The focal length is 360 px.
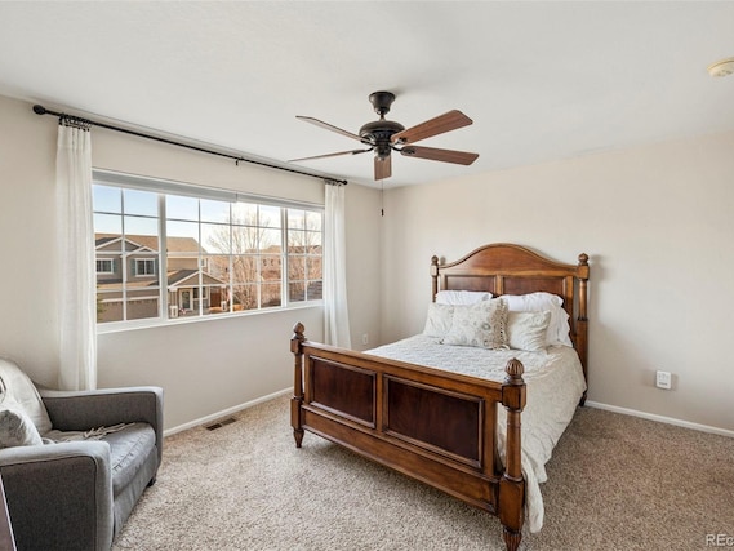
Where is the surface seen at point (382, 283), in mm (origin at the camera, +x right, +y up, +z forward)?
(219, -105, 4867)

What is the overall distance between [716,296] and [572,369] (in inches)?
48.7

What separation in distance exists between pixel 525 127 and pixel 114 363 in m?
3.47

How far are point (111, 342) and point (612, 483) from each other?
347 centimetres

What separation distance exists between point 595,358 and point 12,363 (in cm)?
434

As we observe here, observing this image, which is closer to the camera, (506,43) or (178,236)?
(506,43)

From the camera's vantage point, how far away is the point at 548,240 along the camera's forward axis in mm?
3512

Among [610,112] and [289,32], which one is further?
[610,112]

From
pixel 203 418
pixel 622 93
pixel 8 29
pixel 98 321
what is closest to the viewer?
pixel 8 29

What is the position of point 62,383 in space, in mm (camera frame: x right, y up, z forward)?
(-1930, -688, 2328)

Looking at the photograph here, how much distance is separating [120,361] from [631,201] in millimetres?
4334

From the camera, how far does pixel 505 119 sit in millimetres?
2481

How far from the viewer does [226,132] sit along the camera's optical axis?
2764 mm

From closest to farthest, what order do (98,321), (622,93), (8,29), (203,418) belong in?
(8,29), (622,93), (98,321), (203,418)

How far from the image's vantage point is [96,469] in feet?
4.92

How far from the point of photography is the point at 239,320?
342cm

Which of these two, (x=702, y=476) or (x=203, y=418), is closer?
(x=702, y=476)

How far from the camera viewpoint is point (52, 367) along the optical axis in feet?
7.77

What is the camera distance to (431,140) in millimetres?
2921

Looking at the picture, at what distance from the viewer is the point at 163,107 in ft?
7.67

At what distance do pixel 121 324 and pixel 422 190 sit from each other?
340 centimetres

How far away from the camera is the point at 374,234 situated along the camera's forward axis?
475 cm

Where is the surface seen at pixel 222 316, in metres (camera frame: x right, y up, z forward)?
(-1.31, -0.38, 3.29)
